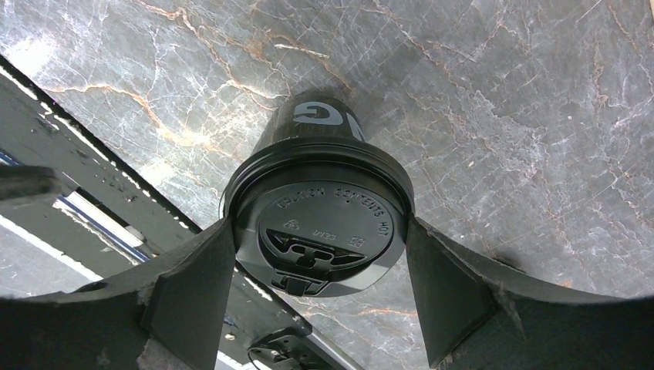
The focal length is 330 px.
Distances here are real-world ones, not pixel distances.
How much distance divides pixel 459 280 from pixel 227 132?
0.197m

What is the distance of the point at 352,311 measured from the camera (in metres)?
0.374

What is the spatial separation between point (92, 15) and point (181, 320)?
7.86 inches

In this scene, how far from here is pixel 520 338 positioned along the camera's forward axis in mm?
61

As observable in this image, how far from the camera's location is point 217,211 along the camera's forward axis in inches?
11.18

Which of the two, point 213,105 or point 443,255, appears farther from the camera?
point 213,105

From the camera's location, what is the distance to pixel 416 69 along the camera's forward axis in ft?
0.720

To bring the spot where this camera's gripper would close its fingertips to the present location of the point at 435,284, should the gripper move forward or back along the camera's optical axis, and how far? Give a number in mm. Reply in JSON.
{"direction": "back", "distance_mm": 42}

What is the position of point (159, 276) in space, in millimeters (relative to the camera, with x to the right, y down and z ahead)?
(-41, 22, 82)

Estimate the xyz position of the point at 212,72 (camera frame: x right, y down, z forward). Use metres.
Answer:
(-0.073, -0.074, 0.216)

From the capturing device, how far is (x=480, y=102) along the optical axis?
234 millimetres

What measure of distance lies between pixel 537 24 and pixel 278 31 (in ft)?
0.528

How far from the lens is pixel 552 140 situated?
25.4cm

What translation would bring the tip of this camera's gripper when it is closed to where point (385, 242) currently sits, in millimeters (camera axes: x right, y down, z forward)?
(29, 9, 2)

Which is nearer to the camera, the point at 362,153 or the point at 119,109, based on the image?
the point at 362,153

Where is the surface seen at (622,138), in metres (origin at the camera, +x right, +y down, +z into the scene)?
(0.229, -0.037, 0.254)

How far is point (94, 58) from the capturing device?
209 millimetres

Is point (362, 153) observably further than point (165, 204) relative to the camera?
No

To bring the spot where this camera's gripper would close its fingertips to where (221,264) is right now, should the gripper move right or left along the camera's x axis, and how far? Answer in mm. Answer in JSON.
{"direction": "left", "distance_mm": 36}

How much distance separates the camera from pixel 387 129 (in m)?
0.244

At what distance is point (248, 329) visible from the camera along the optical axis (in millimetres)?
386

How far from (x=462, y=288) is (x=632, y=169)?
0.288 metres

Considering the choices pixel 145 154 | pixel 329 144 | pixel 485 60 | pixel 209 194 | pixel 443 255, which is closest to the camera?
pixel 443 255

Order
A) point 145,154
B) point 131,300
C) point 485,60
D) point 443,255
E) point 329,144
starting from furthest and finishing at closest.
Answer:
point 145,154 → point 485,60 → point 329,144 → point 443,255 → point 131,300

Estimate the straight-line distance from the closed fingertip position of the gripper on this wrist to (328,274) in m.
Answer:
0.031

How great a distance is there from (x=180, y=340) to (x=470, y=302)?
0.076 meters

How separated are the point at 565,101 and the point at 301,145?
212 millimetres
